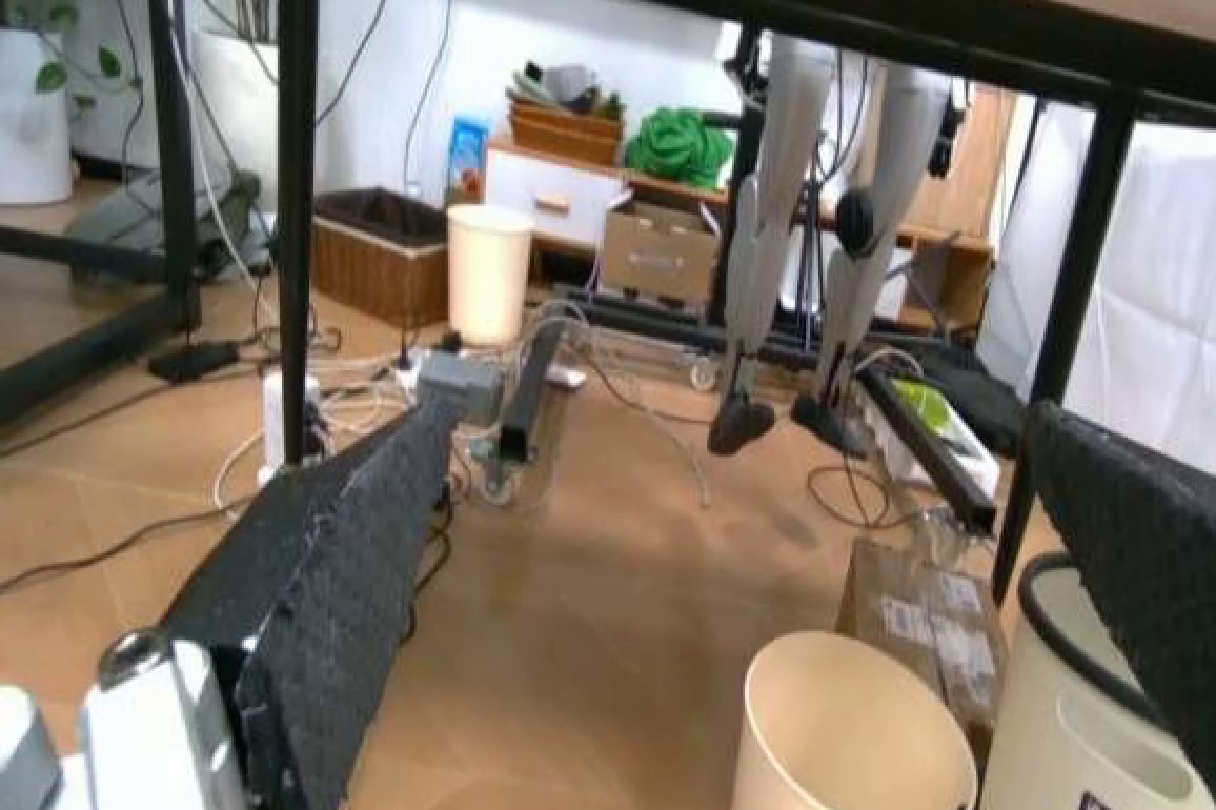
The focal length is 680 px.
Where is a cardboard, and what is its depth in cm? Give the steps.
Location: (661, 251)
Edges: (604, 239), (713, 264)
Size in pixels = √((713 − 604)² + (264 − 239)²) = 112 px
Physical size ≈ 34.4 cm
Depth = focal length × physical size / size in pixels = 680 × 34.4 / 112 = 208.9 cm
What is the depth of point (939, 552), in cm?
143.3
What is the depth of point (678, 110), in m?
2.334
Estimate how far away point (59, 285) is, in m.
1.735
